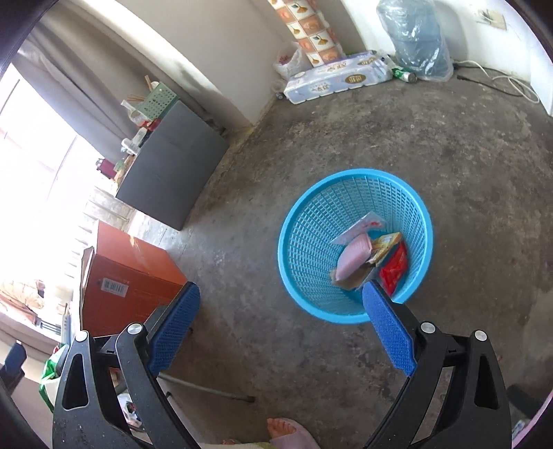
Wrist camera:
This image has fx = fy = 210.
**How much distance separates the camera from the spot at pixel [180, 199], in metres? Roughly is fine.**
1.00

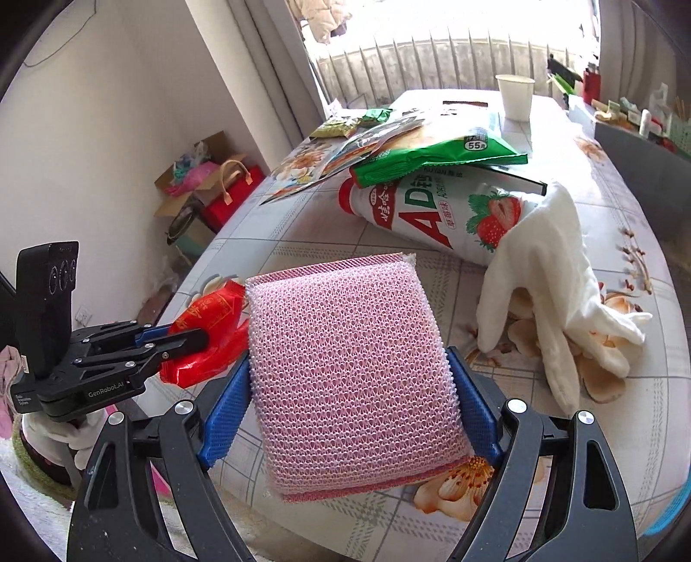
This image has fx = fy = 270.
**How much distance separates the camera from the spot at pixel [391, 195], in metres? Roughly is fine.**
0.22

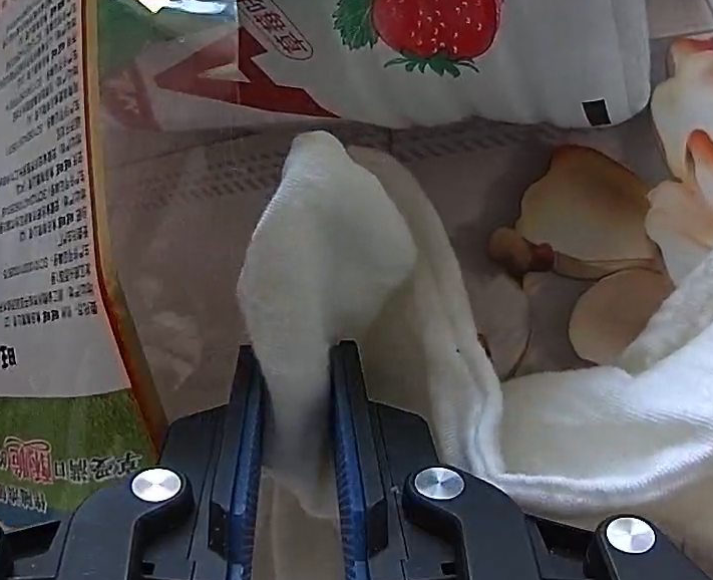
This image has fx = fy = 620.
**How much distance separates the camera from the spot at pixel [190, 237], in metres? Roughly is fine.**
0.16

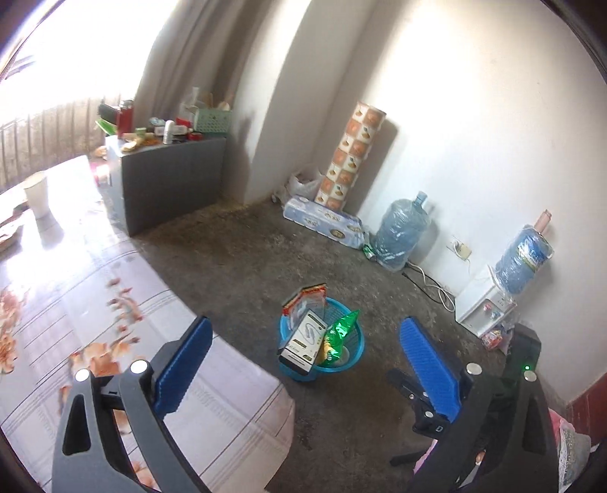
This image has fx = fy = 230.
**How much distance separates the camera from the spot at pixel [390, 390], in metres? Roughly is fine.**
0.77

